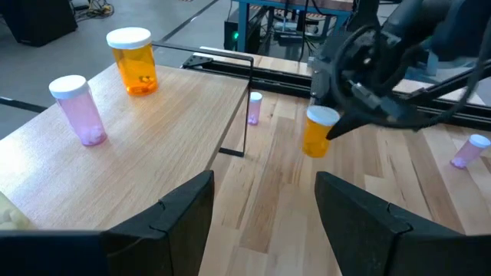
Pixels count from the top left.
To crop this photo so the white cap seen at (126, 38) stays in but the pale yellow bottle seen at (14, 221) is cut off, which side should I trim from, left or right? Left.
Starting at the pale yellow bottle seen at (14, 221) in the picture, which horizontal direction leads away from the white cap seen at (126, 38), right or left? Left.
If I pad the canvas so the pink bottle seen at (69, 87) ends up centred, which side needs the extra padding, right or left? Left.
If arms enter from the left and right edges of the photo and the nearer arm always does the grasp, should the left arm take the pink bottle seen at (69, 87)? Yes.
